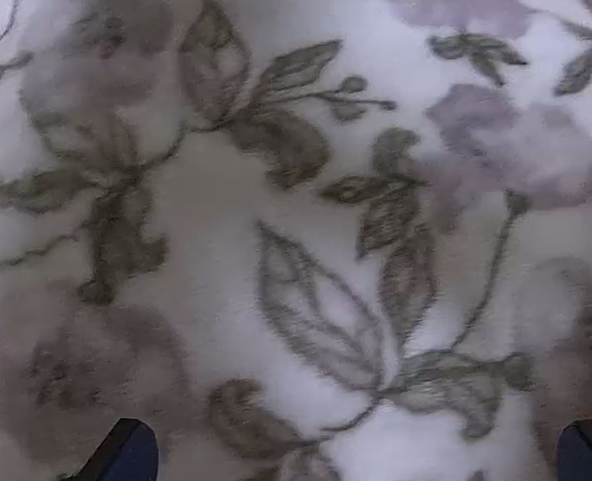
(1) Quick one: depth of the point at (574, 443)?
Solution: 3.7 in
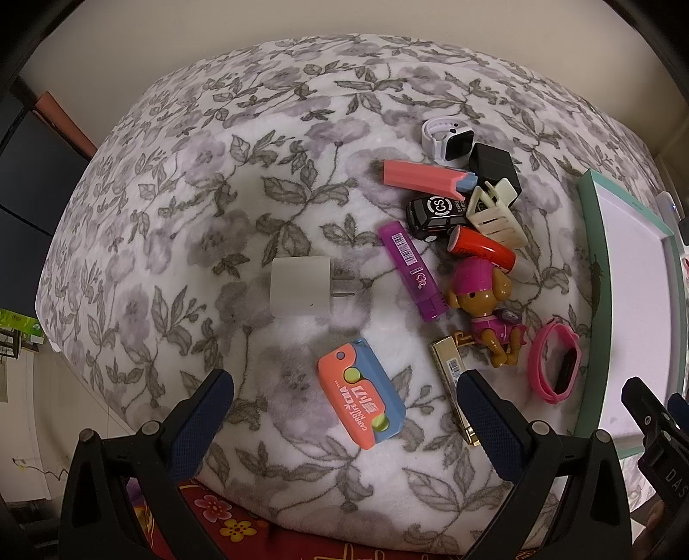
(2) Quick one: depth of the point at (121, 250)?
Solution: 9.6 in
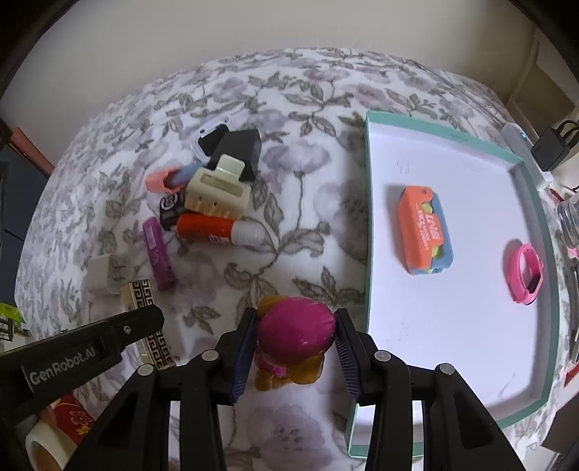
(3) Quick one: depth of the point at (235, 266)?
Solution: 7.0 in
